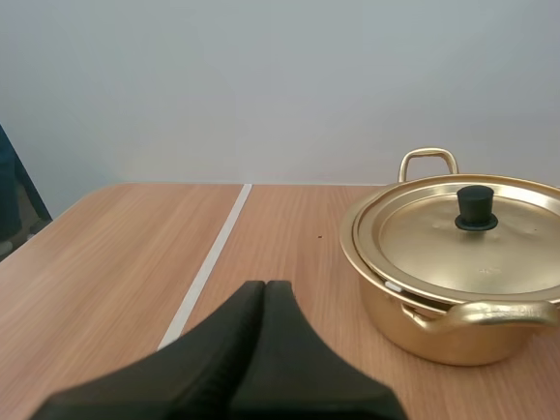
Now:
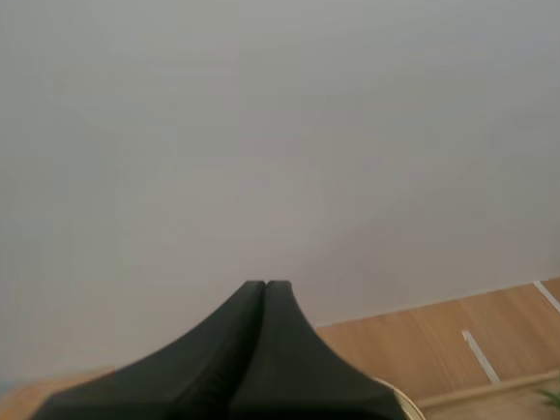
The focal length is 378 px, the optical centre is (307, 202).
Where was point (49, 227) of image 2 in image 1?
out of view
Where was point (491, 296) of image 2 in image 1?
out of view
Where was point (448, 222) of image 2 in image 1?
out of view
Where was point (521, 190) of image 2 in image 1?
out of view
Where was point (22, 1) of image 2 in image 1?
out of view
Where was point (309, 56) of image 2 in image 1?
out of view
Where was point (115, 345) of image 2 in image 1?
[209, 148]
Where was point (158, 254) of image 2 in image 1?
[274, 11]
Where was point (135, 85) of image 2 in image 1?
out of view
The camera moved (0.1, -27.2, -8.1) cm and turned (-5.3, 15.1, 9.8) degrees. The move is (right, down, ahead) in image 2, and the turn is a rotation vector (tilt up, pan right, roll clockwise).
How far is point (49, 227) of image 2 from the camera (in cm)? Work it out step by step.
Match in image 1: out of view, so can't triangulate
Depth: about 37.2 cm
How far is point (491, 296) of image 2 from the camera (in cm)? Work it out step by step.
Match in image 1: out of view, so can't triangulate
Depth: about 60.6 cm
